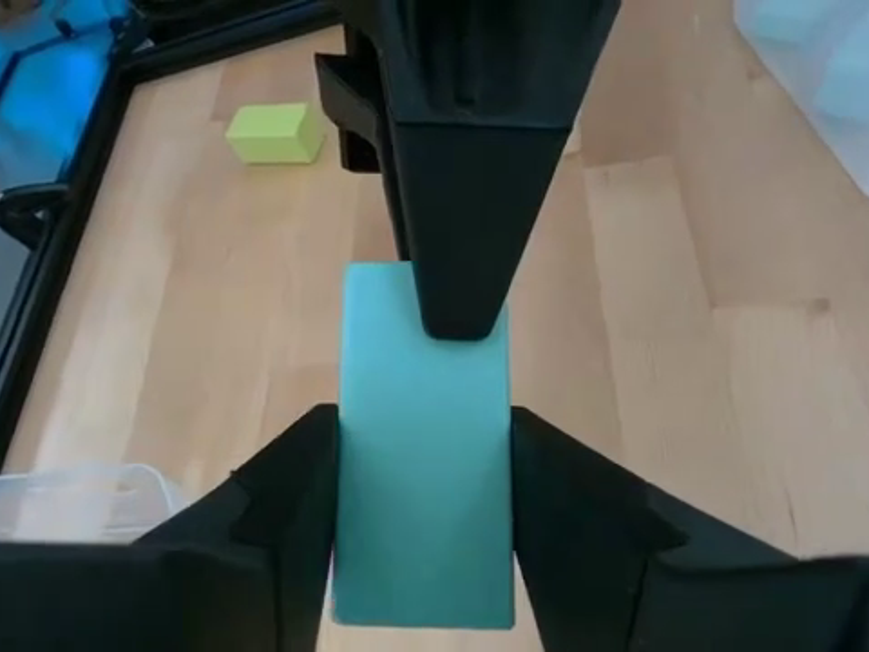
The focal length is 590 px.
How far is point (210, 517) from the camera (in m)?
0.064
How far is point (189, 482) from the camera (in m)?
0.333
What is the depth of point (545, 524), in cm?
8.2
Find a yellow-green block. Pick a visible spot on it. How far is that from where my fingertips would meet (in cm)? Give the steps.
Where the fingertips would meet: at (424, 434), depth ≈ 11.0 cm
Yellow-green block: at (274, 133), depth ≈ 40.9 cm
Forward = object depth - fingertip depth = 40.9 - 11.0 = 29.9 cm
Right of the fingertips ≈ -7.7 cm
Down from the fingertips ≈ -15.8 cm
Distance = sqrt(forward^2 + right^2 + down^2) = sqrt(29.9^2 + (-7.7)^2 + (-15.8)^2) = 34.7 cm
